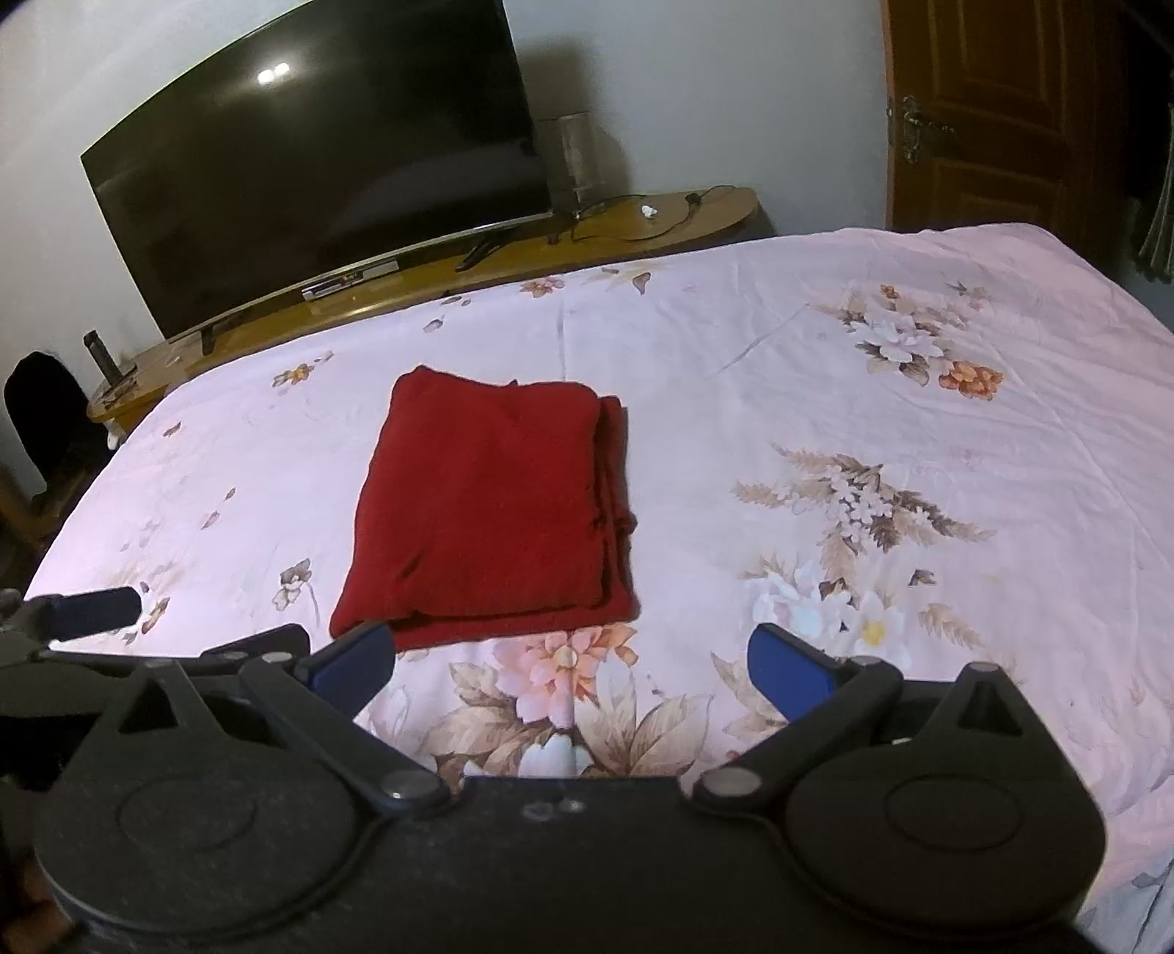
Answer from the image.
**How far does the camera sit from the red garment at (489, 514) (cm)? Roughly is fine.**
39 centimeters

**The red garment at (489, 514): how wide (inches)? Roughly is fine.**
9 inches

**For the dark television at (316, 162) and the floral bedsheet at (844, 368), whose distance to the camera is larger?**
the dark television

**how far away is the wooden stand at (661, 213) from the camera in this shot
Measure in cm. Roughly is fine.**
115 centimeters

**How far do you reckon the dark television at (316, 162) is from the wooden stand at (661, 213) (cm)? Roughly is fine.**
82 centimeters

